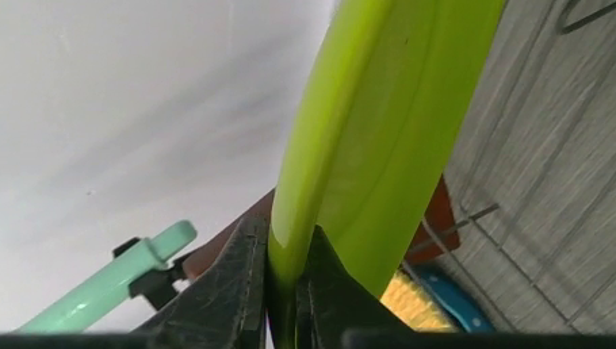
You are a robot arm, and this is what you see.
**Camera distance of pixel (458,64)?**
Around 6.9 inches.

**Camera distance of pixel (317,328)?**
Around 3.2 inches.

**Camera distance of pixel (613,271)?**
Around 13.2 inches.

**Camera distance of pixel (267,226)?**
Around 5.4 inches.

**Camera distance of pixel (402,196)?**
Around 7.4 inches.

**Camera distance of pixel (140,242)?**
Around 18.8 inches.

